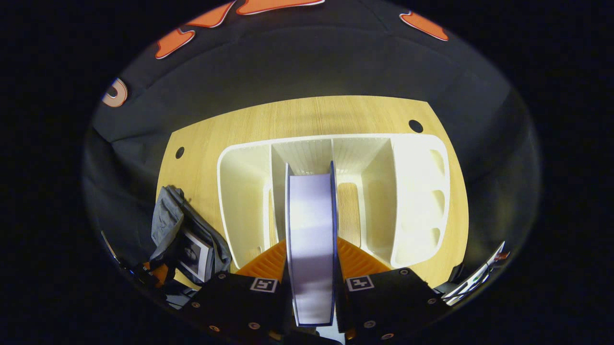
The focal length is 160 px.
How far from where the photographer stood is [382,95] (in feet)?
1.297

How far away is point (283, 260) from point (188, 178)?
1.664ft

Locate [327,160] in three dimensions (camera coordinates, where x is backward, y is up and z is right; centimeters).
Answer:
(-24.0, 2.8, 3.1)

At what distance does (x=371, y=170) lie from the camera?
10.39 inches

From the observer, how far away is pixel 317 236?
0.111 metres

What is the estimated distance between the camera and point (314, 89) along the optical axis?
38.7 centimetres

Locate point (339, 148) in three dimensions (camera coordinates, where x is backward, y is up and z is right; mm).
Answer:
(-204, 44, 43)

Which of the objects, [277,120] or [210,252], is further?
[277,120]

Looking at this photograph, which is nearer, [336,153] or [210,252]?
[336,153]

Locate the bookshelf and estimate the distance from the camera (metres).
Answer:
(417,191), 0.169 metres

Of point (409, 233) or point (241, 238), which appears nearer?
point (409, 233)

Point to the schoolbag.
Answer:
(168, 215)

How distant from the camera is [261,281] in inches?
2.61

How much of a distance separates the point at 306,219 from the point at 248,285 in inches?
2.82

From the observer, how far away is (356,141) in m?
0.187

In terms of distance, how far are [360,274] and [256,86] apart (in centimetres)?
48.1

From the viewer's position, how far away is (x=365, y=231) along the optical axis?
0.980 ft

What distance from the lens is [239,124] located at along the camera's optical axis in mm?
445

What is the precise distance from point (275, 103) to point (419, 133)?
1.528 feet
